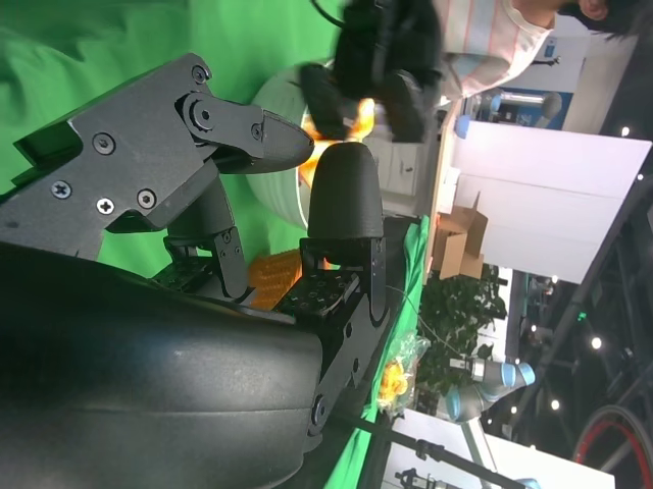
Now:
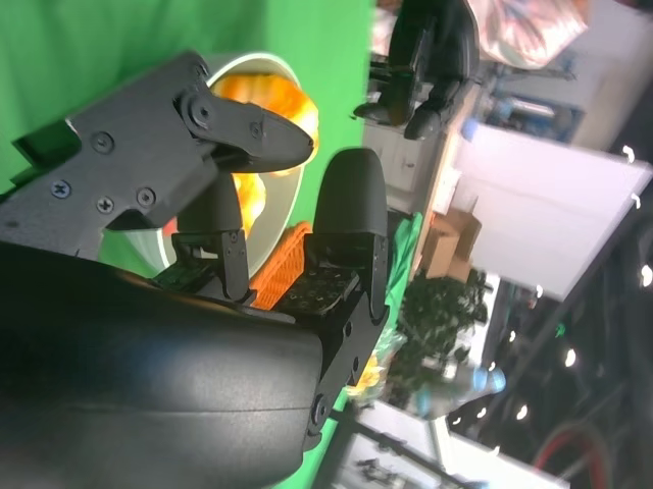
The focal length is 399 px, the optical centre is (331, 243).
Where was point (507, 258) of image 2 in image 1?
[518, 250]
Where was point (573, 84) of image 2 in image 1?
[557, 68]
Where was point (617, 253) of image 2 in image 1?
[627, 230]
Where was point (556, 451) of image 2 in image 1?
[594, 442]
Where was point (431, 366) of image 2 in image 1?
[458, 367]
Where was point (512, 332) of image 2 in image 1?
[532, 324]
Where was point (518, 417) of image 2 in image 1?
[553, 407]
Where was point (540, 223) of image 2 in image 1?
[545, 210]
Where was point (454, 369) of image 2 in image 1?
[482, 367]
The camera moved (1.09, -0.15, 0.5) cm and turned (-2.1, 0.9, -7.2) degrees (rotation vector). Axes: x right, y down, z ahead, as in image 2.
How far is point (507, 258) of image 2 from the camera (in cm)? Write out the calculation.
In image 1: (518, 250)
Lens distortion: small
With the camera's turn undone = (518, 250) rotated by (2.1, -0.9, 7.2) degrees = (509, 258)
Shift in x = 509 - 507 = 2 px, too small to triangulate
Depth ≈ 266.3 cm
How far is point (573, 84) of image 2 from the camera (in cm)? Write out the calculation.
In image 1: (557, 68)
Lens distortion: small
With the camera's turn undone = (557, 68) rotated by (2.1, -0.9, 7.2) degrees = (573, 82)
Shift in y = 82 - 84 = -2 px, too small to triangulate
Depth ≈ 400.8 cm
